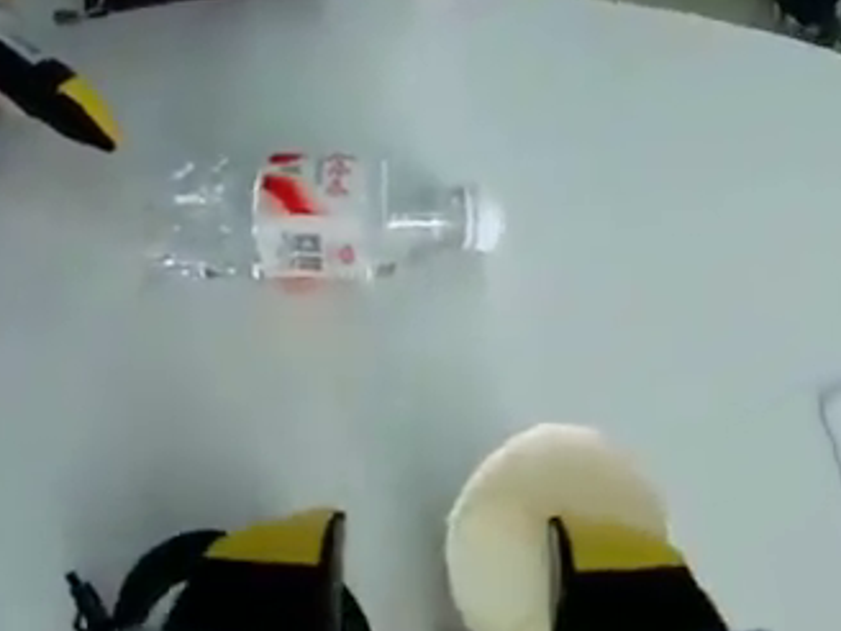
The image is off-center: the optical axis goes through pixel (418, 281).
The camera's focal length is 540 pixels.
Output the position of the bottle relative to the camera: x, y, z in m, axes x right, y down, z forward.
(-0.064, -0.029, 0.231)
